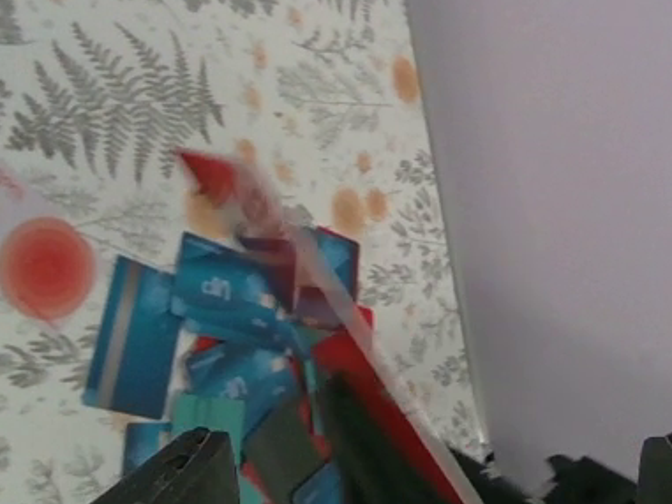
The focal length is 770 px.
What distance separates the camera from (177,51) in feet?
1.673

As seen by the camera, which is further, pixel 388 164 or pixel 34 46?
pixel 388 164

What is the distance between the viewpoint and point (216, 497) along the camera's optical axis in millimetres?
90

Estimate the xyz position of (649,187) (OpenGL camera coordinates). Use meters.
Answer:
(0.295, 0.060, -0.686)

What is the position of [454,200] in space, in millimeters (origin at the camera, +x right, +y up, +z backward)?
(125, 55, -794)

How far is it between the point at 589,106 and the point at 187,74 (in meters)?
0.398

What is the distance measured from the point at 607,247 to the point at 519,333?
132 mm

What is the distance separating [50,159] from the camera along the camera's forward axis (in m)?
0.432

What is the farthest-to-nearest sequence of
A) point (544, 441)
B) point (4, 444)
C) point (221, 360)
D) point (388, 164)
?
point (544, 441) → point (388, 164) → point (221, 360) → point (4, 444)

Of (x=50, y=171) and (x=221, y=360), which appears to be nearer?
(x=50, y=171)

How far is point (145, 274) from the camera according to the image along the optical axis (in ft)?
1.540

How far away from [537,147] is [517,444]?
31.3cm

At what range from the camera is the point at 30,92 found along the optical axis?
1.402ft

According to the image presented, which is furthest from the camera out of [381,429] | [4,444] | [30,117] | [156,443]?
[156,443]

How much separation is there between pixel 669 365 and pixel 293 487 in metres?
0.380

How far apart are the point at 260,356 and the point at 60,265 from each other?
152 millimetres

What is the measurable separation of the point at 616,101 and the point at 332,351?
0.598 meters

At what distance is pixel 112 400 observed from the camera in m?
0.444

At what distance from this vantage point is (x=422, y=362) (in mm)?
682

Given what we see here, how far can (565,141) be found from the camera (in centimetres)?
73.1

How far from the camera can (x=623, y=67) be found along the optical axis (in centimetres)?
68.8

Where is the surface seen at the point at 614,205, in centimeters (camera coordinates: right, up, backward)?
(26.9, 4.4, -70.9)

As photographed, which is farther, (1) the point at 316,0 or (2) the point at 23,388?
(1) the point at 316,0
